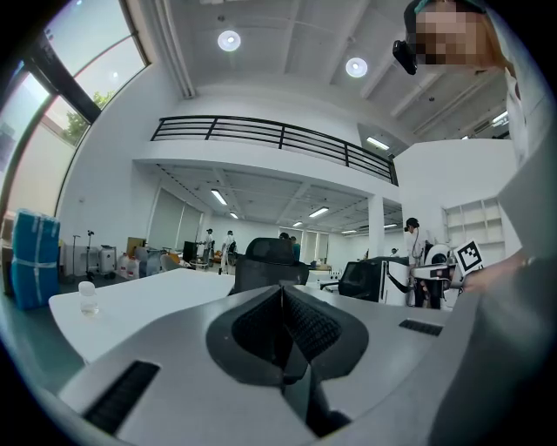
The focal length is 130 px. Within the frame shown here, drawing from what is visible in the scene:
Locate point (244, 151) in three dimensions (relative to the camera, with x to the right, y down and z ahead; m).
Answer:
(-0.589, -1.210, 2.073)

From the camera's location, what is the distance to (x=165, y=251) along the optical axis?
328.5 centimetres

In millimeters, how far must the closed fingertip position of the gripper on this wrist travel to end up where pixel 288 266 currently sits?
735

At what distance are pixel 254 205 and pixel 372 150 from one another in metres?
5.410

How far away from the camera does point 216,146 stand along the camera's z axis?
2.009 metres

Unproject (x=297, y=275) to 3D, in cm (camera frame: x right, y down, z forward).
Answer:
(11.1, 33.5, 76.9)

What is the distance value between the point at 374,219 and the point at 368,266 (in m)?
1.317

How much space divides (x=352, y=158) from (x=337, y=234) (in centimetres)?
367.8

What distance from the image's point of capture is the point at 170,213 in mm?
3469

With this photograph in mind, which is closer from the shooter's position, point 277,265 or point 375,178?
point 277,265

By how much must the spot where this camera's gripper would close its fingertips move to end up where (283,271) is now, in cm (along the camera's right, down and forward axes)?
(1.8, 26.8, 69.9)

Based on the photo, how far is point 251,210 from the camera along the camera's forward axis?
17.670 feet

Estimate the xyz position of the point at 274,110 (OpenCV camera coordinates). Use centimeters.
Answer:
(-11.3, -271.8, 265.2)

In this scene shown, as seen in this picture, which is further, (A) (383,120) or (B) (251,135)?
(A) (383,120)

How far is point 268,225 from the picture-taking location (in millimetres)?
5574

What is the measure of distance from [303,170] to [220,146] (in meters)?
1.517

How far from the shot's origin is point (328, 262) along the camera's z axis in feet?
17.120

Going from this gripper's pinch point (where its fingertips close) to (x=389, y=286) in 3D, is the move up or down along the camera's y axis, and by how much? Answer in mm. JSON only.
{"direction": "down", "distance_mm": 863}

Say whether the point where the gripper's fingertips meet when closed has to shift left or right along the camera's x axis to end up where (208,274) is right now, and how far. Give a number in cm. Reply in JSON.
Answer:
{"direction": "left", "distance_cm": 67.1}

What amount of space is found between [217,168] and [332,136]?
9.202 ft

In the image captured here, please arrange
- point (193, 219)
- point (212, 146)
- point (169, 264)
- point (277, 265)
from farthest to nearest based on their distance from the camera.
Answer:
point (193, 219), point (212, 146), point (169, 264), point (277, 265)

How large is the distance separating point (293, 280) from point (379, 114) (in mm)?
4941

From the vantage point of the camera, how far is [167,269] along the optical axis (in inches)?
46.14

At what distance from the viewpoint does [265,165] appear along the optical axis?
2.094 meters

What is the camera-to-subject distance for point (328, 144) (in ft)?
8.482

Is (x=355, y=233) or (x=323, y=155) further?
(x=355, y=233)

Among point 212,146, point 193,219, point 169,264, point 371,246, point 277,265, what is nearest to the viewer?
point 277,265
